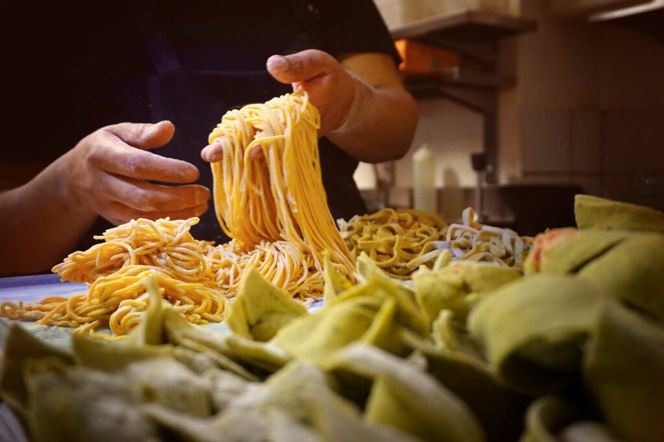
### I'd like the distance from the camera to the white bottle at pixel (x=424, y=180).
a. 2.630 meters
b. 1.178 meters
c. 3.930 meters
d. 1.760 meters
a.

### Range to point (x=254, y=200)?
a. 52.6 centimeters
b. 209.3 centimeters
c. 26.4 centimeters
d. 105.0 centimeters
b.

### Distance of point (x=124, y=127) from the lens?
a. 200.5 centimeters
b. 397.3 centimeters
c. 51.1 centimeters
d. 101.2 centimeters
a.

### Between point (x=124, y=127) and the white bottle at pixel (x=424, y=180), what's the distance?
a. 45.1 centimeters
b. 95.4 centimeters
b.

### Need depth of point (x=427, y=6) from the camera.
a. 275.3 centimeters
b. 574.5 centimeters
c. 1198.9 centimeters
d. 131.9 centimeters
a.

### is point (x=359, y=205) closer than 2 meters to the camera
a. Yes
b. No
b.

